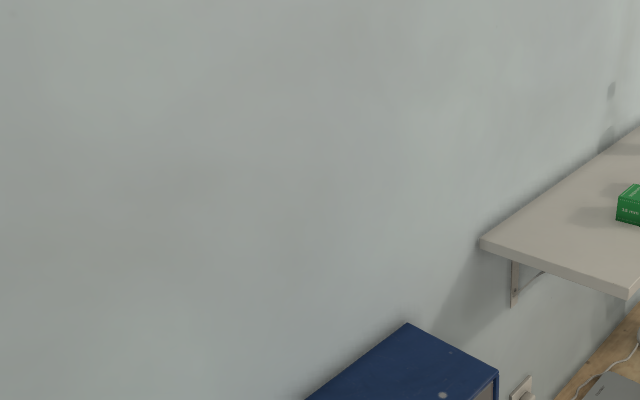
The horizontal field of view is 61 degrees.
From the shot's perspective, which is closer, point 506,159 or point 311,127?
point 311,127

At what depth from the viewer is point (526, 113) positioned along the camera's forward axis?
3.031 ft

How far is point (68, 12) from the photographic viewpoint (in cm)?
41.8

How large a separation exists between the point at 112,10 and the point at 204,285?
27.9 cm

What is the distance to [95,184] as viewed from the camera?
1.523 ft

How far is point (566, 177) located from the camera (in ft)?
3.549

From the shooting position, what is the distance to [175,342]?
560 mm

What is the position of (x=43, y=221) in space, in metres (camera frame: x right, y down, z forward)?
(-0.227, 0.018, 0.443)

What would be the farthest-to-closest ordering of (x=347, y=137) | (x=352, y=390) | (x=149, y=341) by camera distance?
1. (x=352, y=390)
2. (x=347, y=137)
3. (x=149, y=341)

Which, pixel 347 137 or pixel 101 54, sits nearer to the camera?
pixel 101 54

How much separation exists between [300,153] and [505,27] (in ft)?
1.387

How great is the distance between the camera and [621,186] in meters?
1.018

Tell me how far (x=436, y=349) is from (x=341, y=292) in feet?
0.566

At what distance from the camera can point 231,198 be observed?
562 mm

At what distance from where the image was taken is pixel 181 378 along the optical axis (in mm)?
576

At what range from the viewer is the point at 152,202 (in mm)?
504

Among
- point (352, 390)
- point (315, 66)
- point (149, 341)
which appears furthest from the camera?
point (352, 390)

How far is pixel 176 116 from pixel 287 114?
0.426 feet

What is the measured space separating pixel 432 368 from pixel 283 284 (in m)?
0.254

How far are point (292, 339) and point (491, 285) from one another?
1.553ft

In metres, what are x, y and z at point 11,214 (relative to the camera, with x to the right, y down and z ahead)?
(-0.243, 0.011, 0.426)

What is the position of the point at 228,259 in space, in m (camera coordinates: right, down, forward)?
(-0.098, 0.064, 0.579)

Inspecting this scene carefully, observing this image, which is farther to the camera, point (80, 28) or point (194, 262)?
point (194, 262)
